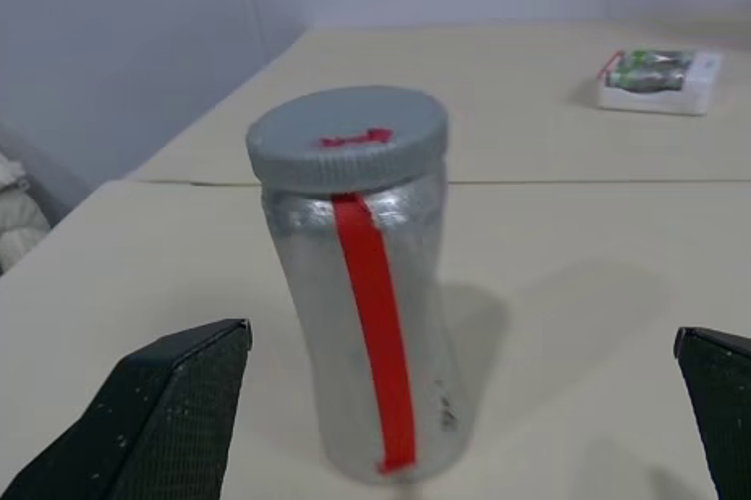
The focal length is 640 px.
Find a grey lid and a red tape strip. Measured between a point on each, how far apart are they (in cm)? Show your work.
Grey lid: at (352, 139), depth ≈ 14.7 cm
Red tape strip: at (360, 237), depth ≈ 14.9 cm
Offset across the image ≈ 2.2 cm
Depth offset = 14.9 − 14.7 = 0.2 cm
Total distance = √(offset across the image² + depth offset²) = √(2.2² + 0.2²) = 2.2 cm
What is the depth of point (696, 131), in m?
0.400
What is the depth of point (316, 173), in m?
0.142
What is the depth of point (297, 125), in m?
0.157
